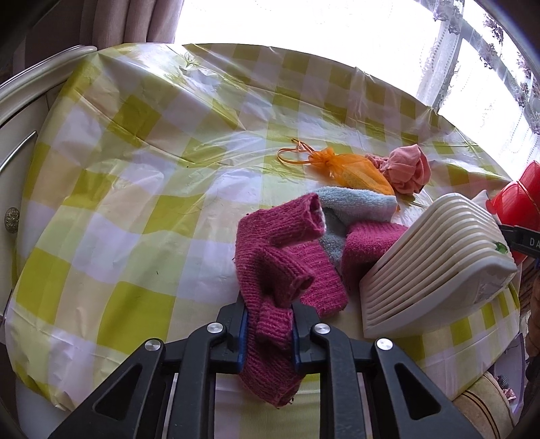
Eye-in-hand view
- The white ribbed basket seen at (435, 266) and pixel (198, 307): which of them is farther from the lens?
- Pixel (198, 307)
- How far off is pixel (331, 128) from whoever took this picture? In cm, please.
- About 38.0 cm
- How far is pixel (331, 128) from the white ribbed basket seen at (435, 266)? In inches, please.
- About 15.2 in
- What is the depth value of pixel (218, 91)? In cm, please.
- About 30.4 cm
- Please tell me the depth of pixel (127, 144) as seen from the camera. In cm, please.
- About 19.8 cm
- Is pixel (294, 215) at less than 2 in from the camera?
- No
